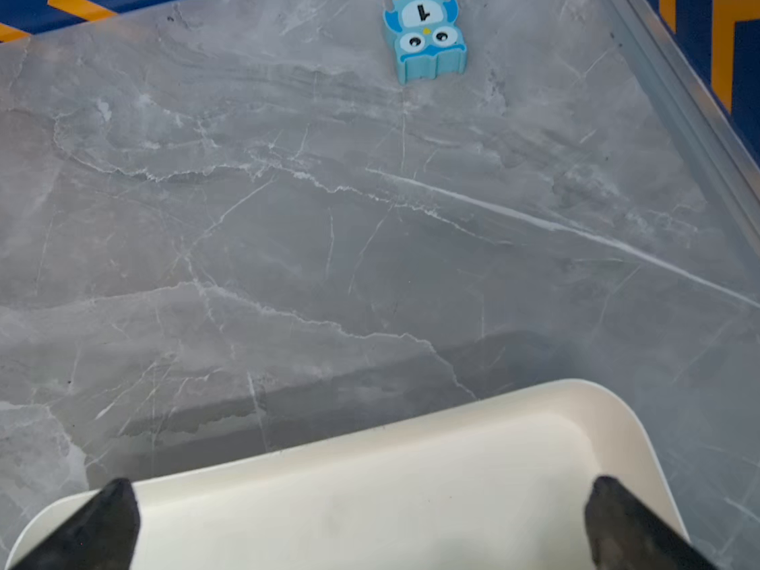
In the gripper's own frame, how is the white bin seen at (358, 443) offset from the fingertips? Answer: 0.3 cm left, 8.2 cm down, 8.5 cm forward.
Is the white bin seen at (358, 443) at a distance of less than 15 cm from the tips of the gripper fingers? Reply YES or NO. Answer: YES.
